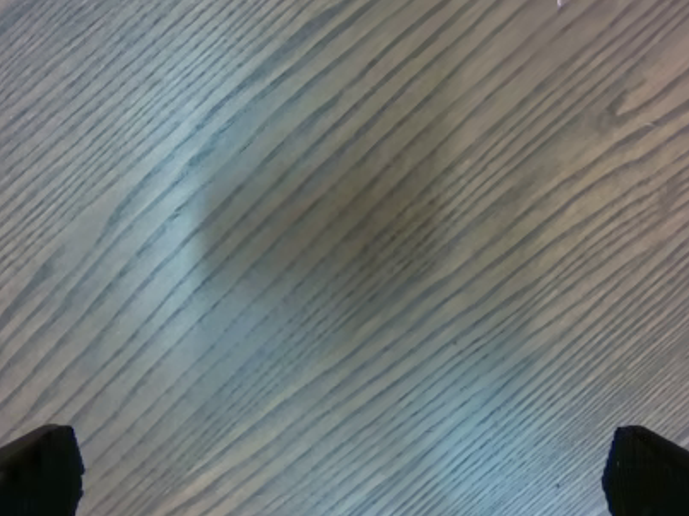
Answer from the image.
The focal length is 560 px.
distance camera to the spot at 52,101: 9.3in
distance from camera to the spot at 45,166: 9.5in
spatial distance the spot at 52,101 to the spot at 640,163: 10.7in
